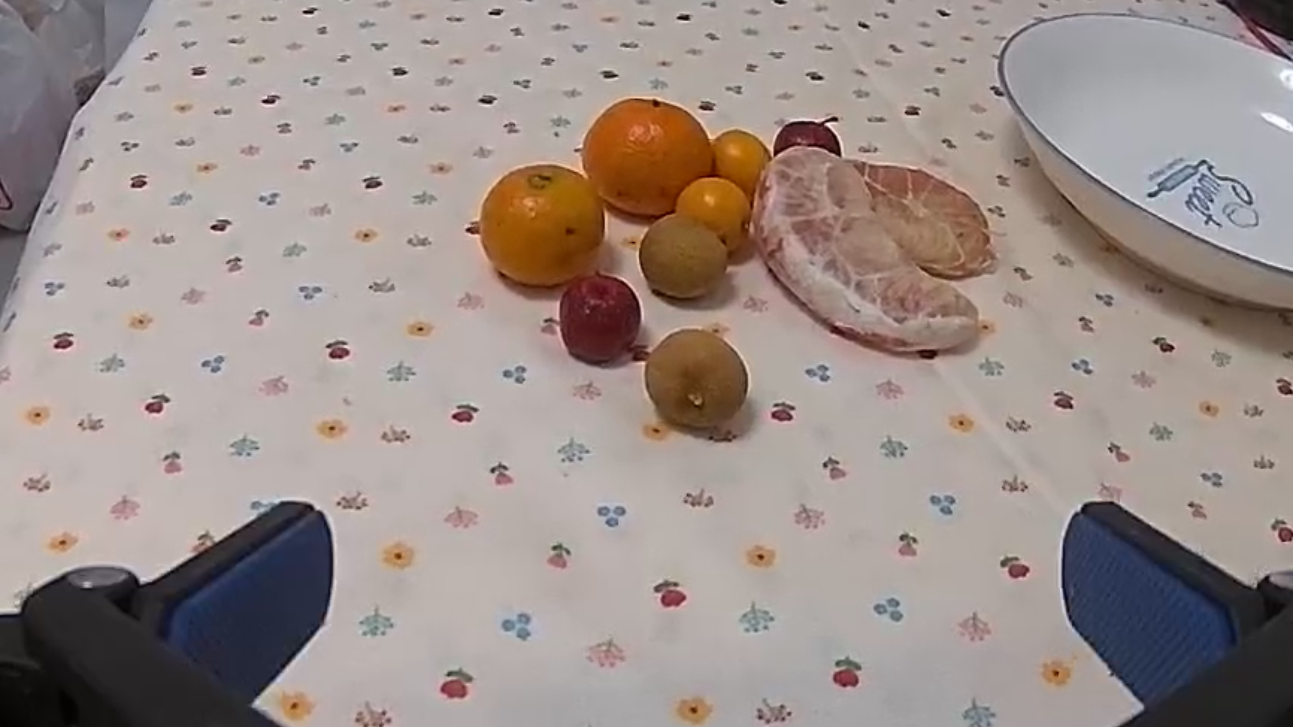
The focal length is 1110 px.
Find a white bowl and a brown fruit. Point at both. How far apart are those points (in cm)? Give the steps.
White bowl: pixel (1223, 163), depth ~ 45.7 cm
Brown fruit: pixel (693, 372), depth ~ 29.5 cm
Gap across the image ~ 24.5 cm
Depth gap = 45.7 - 29.5 = 16.2 cm
Straight-line distance = sqrt(gap across the image**2 + depth gap**2) = sqrt(24.5**2 + 16.2**2) = 29.4 cm
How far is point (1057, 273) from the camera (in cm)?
38.5
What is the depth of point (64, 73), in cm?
145.3
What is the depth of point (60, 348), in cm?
29.6
